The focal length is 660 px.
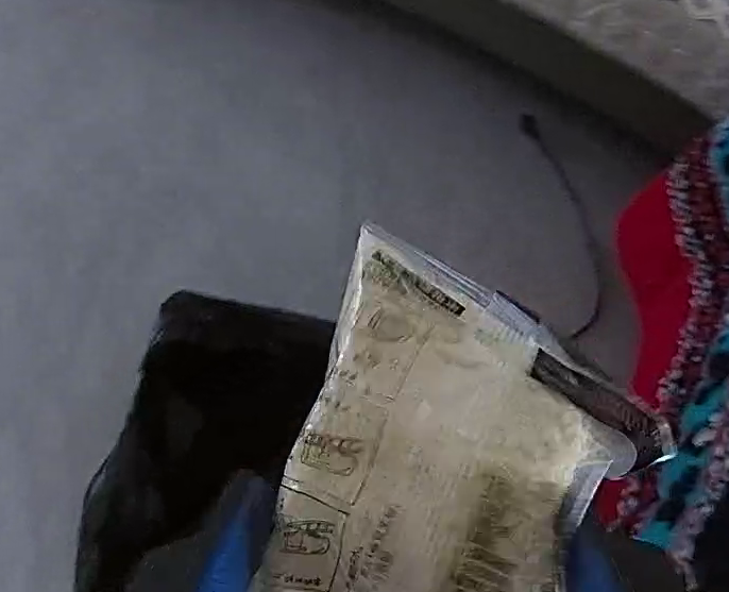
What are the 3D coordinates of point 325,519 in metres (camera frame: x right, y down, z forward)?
(-0.007, 0.038, 0.107)

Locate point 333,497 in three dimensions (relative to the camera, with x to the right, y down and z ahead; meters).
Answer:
(-0.006, 0.034, 0.108)

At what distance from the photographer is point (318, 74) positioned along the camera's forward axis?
112.4cm

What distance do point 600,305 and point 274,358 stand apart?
1.736ft

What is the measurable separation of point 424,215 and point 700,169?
1.436 ft

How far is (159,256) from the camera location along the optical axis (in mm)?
934

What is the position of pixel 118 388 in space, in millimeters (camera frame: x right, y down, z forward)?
(-333, 120, 837)

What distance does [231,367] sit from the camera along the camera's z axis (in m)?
0.708

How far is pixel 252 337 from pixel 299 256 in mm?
301

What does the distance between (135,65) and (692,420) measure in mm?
1070

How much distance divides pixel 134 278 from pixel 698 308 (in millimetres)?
751

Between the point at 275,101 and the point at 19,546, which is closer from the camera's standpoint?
the point at 19,546

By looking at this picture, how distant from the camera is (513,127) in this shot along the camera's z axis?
1.104 metres

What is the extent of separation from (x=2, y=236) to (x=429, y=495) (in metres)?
1.020

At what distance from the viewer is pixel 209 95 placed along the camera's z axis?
1.087m

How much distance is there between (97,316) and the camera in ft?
2.895

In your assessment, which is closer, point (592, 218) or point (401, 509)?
point (401, 509)

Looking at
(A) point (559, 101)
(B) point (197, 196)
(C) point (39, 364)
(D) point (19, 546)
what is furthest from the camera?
(A) point (559, 101)

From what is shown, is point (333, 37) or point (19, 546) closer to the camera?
point (19, 546)

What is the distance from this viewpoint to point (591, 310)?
95.1 centimetres

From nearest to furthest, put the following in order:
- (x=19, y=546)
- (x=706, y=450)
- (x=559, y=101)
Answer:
(x=706, y=450) → (x=19, y=546) → (x=559, y=101)

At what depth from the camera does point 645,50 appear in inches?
30.67

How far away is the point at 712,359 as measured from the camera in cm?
55.9
